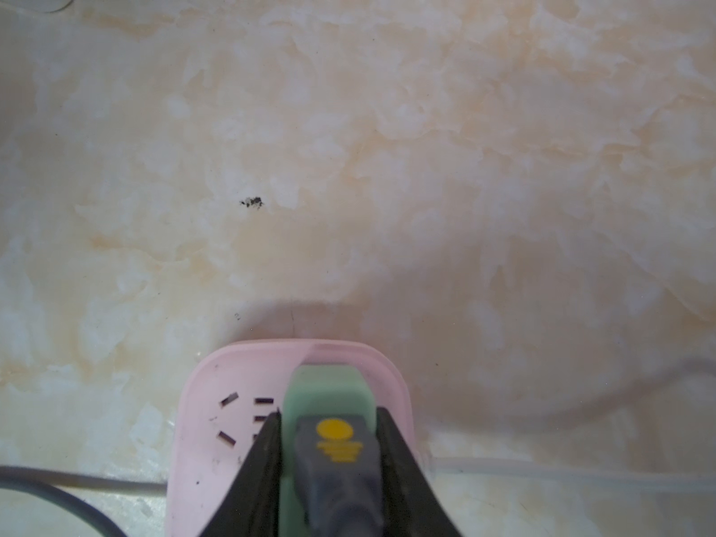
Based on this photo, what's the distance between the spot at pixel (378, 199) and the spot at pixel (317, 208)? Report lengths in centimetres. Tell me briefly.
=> Looks like 3.5 cm.
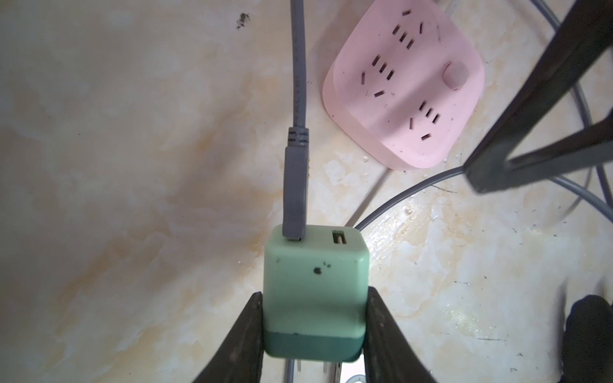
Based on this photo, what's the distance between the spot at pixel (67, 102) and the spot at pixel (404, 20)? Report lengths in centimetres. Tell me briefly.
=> Looks like 20.9 cm.
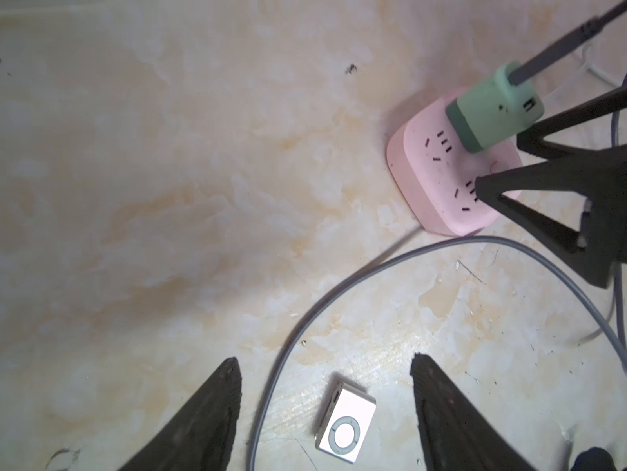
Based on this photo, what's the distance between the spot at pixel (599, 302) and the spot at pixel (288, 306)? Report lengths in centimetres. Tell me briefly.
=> Looks like 31.6 cm.
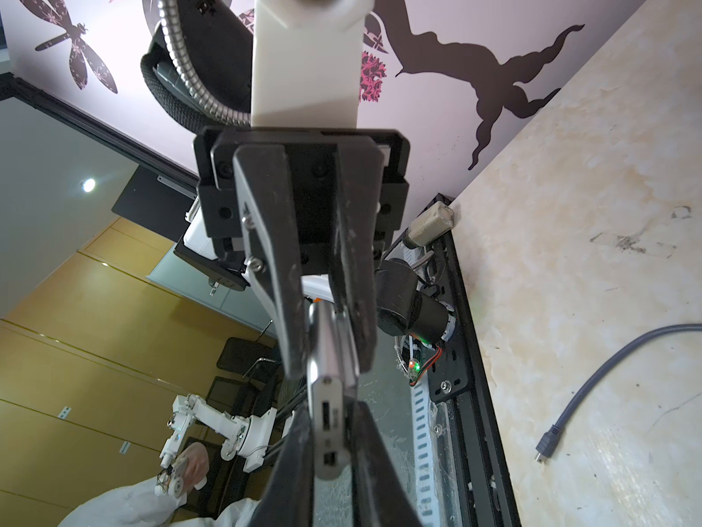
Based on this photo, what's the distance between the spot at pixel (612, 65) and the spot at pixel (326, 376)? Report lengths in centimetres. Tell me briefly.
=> Looks like 54.4 cm.
